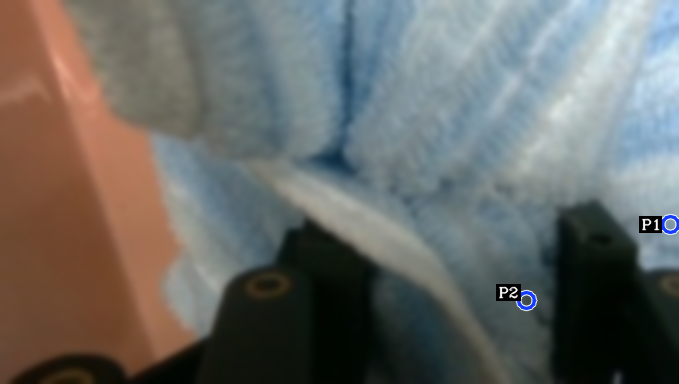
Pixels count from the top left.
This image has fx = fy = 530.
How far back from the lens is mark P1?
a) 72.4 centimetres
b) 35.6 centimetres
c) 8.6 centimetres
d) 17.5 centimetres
c
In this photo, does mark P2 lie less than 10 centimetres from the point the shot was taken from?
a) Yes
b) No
a
